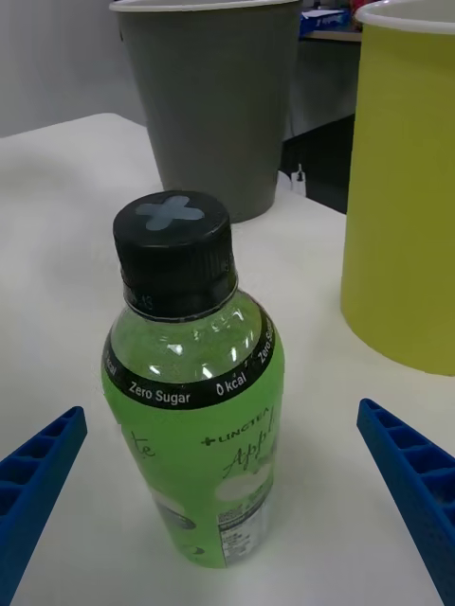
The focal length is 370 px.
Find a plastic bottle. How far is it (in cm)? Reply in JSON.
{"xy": [190, 379], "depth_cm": 10.3}
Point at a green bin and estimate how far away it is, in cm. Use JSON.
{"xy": [403, 189], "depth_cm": 22.3}
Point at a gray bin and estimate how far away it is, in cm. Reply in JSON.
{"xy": [213, 104], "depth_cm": 37.7}
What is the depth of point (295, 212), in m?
0.50
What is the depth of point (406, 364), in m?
0.31
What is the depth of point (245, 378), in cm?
10.7
